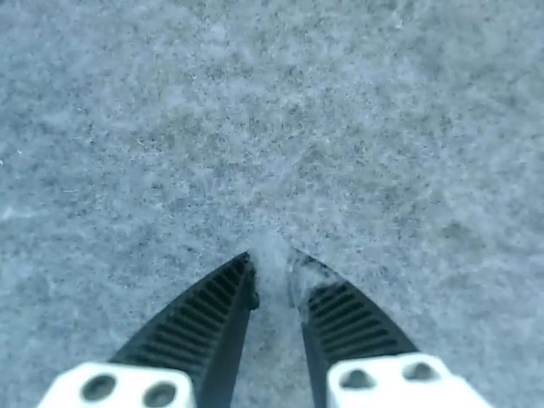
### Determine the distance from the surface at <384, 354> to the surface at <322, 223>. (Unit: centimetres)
5.4 cm

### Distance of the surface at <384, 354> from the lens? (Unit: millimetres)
84 mm

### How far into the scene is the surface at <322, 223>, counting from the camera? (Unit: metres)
0.132 m

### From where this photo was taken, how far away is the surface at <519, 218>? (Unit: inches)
5.0 in

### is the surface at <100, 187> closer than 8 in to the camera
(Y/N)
Y

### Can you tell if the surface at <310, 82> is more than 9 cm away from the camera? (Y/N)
Y

